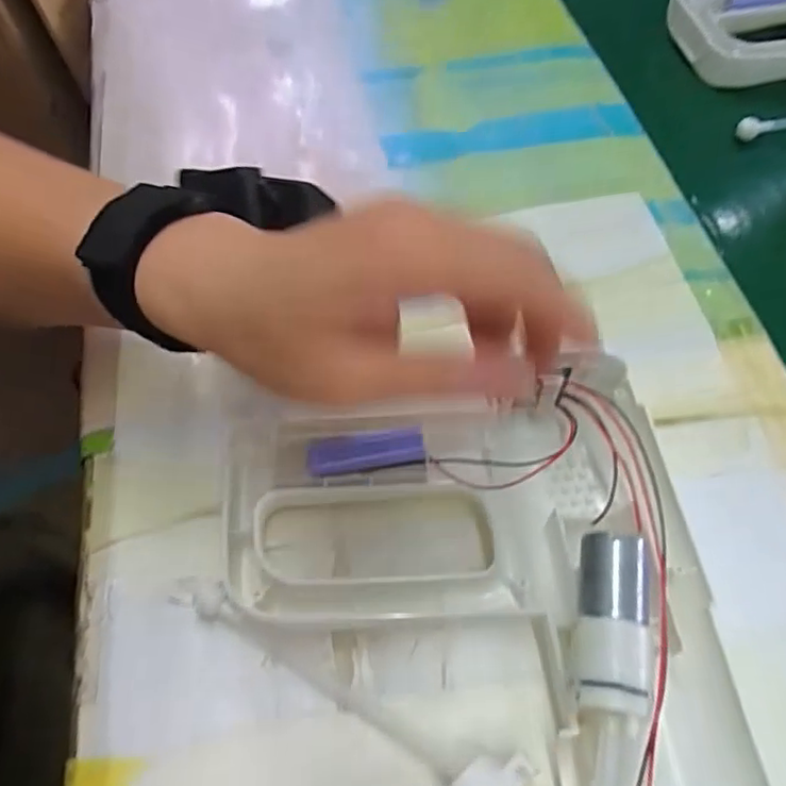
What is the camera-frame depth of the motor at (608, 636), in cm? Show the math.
Opposite edges: (619, 533), (610, 714)
Physical size parallel to the image plane ≈ 6.3 cm
Size in the image = √((619 - 610)² + (714 - 533)²) = 181 px
Focal length ≈ 660 px
Distance = focal length · physical size / size in the image = 660 · 6.3 / 181 = 23.0 cm
